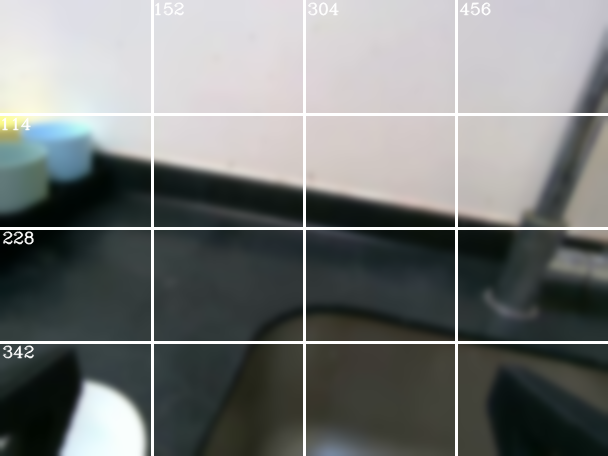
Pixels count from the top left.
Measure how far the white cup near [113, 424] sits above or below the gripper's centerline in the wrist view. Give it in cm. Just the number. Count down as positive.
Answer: 9.5
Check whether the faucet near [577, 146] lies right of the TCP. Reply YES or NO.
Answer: YES.
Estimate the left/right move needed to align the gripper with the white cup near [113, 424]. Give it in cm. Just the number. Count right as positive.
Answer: -8.1
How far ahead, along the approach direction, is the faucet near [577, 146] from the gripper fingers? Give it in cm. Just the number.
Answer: 26.1
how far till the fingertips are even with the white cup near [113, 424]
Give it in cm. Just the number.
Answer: 5.7
